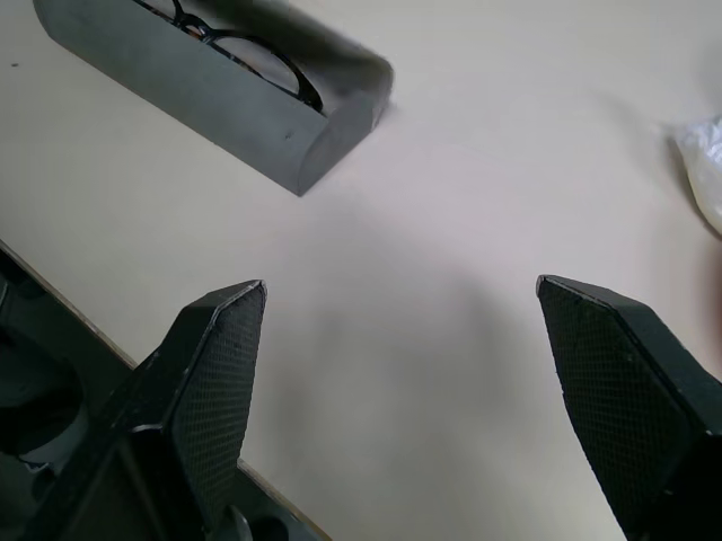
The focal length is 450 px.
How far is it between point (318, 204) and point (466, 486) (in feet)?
0.390

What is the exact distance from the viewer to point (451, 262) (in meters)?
0.176

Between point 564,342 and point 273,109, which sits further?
point 273,109

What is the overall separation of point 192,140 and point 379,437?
0.489 ft

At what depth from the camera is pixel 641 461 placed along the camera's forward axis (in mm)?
64

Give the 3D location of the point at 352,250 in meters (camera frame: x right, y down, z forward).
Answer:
(-0.001, -0.007, 0.175)

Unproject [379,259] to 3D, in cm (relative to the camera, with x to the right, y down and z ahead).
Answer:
(0.9, -0.4, 17.4)

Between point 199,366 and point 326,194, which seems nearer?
point 199,366

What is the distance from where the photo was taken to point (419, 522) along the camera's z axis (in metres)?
0.118

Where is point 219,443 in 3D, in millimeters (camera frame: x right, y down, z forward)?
(-22, 28, 70)

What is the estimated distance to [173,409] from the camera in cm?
5.7

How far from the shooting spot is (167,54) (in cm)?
18.4

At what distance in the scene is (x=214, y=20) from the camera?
0.236m

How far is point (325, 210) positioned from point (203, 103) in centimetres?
6.7

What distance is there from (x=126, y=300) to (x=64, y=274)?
2.6 cm

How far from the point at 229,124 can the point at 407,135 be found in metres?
0.084

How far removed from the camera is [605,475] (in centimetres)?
7.3

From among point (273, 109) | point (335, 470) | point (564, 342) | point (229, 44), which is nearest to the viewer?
point (564, 342)

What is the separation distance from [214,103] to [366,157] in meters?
0.069

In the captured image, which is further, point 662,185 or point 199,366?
point 662,185

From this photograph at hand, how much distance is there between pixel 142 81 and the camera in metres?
0.194

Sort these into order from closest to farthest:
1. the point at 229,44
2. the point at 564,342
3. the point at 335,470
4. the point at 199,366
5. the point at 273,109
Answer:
the point at 199,366 < the point at 564,342 < the point at 335,470 < the point at 273,109 < the point at 229,44

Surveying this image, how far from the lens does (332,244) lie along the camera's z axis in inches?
6.92
